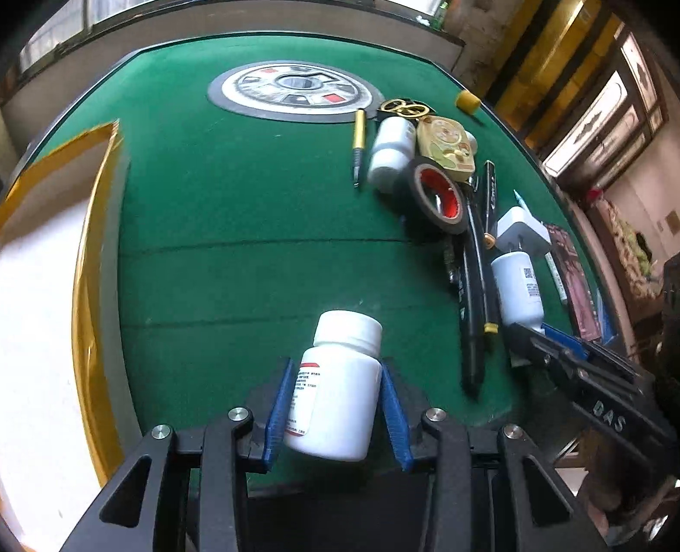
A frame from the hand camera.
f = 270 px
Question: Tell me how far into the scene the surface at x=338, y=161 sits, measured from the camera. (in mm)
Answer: 197mm

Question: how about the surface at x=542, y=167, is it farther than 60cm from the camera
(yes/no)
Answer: no

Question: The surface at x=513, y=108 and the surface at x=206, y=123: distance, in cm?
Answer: 157.7cm

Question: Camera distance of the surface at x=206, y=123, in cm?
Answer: 19.2cm

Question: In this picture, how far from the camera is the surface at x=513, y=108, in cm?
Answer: 101.5cm

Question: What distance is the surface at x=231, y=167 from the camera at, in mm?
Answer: 170mm

